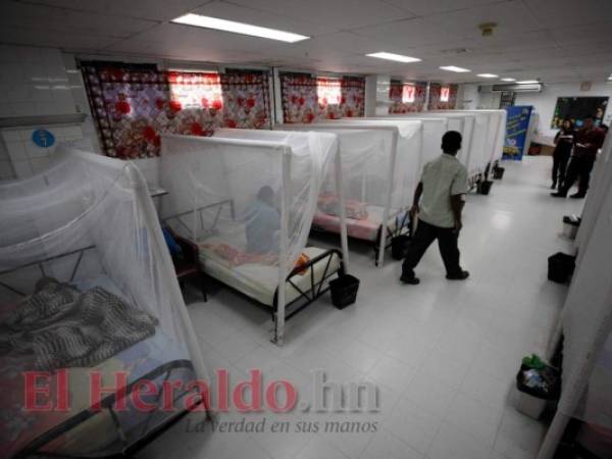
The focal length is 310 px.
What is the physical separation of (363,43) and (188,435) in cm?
376

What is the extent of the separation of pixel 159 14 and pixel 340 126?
2.59 meters

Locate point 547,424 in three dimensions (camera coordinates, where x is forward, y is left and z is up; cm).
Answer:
(197, -153, -124)

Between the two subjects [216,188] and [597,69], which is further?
[597,69]

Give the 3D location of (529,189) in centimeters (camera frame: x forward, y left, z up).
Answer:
(695, -501, 90)

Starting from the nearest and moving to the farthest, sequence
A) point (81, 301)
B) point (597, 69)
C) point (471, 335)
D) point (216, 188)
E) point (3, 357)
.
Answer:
point (3, 357) → point (81, 301) → point (471, 335) → point (216, 188) → point (597, 69)

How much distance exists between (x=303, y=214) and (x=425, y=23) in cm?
181

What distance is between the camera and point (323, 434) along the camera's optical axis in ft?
6.52

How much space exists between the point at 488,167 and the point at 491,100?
6.68 meters

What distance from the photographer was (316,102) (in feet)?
19.6

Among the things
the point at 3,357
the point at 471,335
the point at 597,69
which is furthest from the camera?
the point at 597,69

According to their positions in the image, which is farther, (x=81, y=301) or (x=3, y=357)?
(x=81, y=301)

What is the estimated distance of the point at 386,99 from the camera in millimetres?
7332

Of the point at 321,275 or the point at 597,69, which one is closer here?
the point at 321,275

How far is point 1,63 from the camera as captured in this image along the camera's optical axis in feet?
8.58

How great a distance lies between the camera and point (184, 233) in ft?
12.0

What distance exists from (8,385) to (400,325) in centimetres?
279

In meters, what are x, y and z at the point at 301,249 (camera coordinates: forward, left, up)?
(2.61, 0.04, -0.17)

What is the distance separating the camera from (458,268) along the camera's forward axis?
11.5 ft

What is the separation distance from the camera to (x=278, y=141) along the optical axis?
3014mm

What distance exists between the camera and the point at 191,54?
3.56 m

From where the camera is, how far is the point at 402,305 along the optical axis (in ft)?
10.4

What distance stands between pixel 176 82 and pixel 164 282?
129 inches
